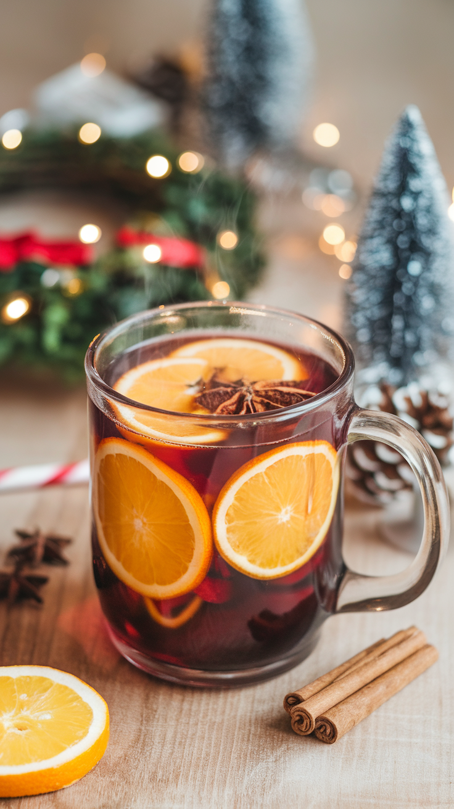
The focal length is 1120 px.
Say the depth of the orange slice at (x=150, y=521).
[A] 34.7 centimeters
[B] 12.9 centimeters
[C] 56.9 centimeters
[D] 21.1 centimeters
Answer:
A
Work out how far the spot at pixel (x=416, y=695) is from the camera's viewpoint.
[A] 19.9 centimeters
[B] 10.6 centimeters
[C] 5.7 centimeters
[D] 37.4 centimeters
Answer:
D
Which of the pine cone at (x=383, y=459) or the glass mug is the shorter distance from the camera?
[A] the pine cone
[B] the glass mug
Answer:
B
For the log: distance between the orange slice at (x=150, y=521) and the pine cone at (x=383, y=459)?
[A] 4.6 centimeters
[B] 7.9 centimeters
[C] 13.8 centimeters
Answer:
C
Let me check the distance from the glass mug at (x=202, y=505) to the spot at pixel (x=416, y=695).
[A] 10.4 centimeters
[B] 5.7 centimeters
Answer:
A
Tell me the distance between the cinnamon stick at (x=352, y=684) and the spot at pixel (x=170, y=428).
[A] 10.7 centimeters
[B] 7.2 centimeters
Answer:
A
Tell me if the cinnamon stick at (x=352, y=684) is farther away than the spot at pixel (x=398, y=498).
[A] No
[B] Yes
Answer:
A
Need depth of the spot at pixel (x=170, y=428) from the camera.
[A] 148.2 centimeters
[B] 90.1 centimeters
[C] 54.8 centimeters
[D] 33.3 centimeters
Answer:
D
